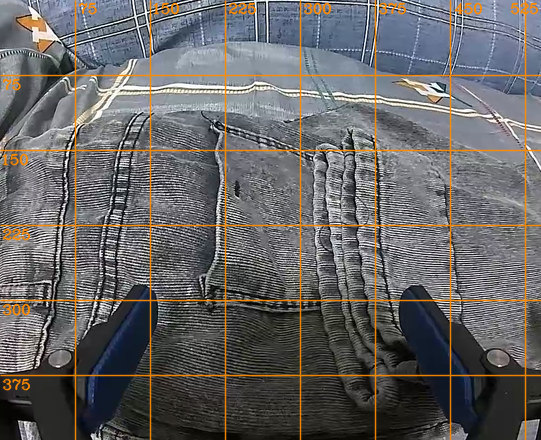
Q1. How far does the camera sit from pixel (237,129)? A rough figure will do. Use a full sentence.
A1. Pixel (237,129) appears at a camera distance of 21 centimeters.

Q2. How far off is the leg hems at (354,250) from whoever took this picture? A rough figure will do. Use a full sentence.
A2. The depth at the leg hems at (354,250) is 18 centimeters.

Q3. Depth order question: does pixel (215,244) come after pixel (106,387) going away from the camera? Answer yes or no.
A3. Yes

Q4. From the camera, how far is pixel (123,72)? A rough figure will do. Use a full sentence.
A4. Pixel (123,72) appears at a camera distance of 36 centimeters.

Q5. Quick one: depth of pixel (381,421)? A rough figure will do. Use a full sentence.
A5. Pixel (381,421) sits 13 centimeters from the camera.

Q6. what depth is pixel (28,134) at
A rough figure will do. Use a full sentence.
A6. Relative to the camera, pixel (28,134) sits at a depth of 25 centimeters.

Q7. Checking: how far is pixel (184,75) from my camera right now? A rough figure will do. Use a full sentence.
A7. Pixel (184,75) has a depth from the camera of 35 centimeters.

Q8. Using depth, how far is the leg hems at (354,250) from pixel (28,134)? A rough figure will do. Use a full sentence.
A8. A straight line from the leg hems at (354,250) to pixel (28,134) would be 30 centimeters long.

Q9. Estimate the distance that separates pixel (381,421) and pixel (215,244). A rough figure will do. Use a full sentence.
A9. The 3D distance between pixel (381,421) and pixel (215,244) comes to 11 centimeters.

